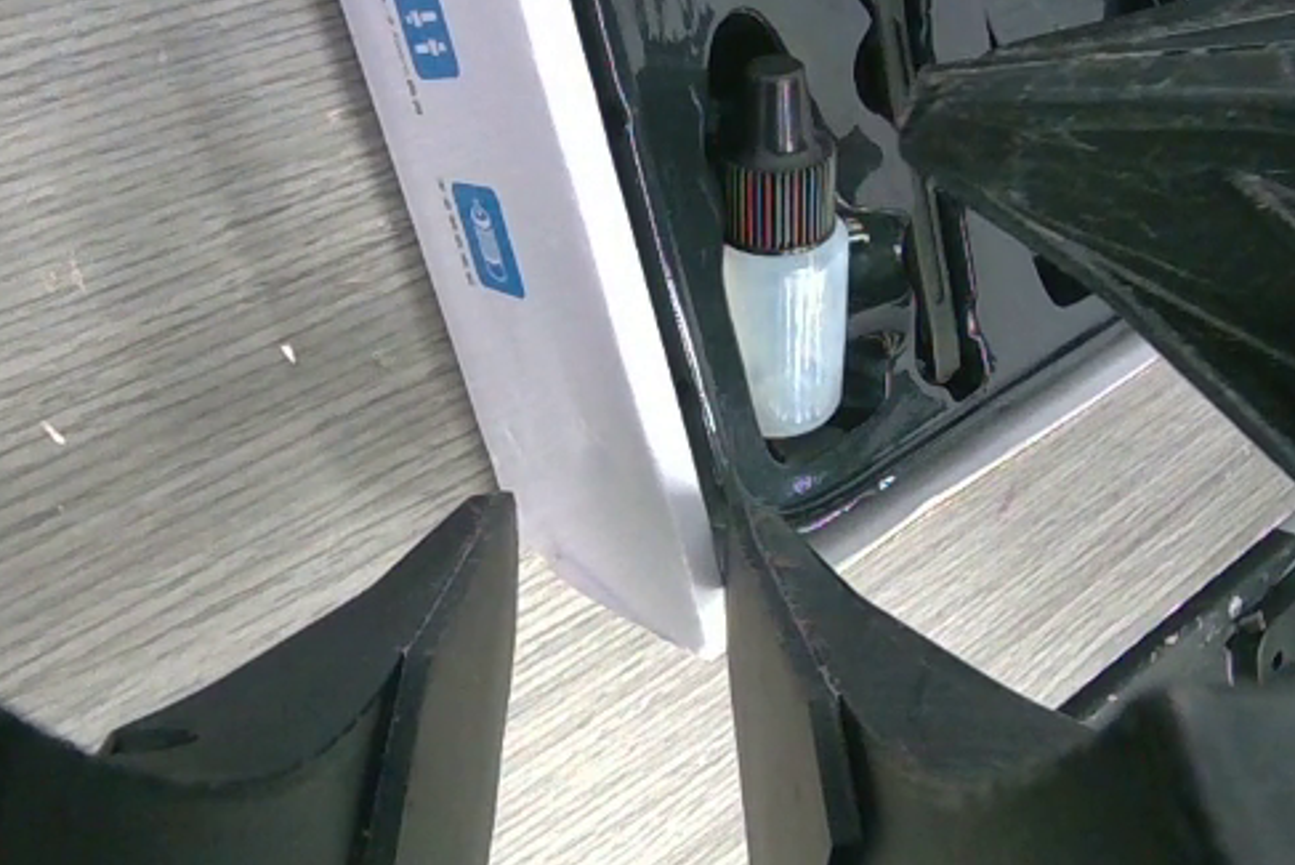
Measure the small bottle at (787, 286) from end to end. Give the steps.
Physical size ≈ 5.1 cm
Edges: (776, 54), (794, 434)
Apparent size = √((794 − 776)² + (434 − 54)²) = 380 px
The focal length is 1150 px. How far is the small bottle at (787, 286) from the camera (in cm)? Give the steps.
Depth = focal length × physical size / apparent size = 1150 × 5.1 / 380 = 15.4 cm
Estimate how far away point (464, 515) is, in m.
0.135
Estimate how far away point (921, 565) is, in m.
0.269
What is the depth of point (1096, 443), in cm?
29.8
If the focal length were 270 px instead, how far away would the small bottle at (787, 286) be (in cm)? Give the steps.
Depth = focal length × physical size / apparent size = 270 × 5.1 / 380 = 3.6 cm
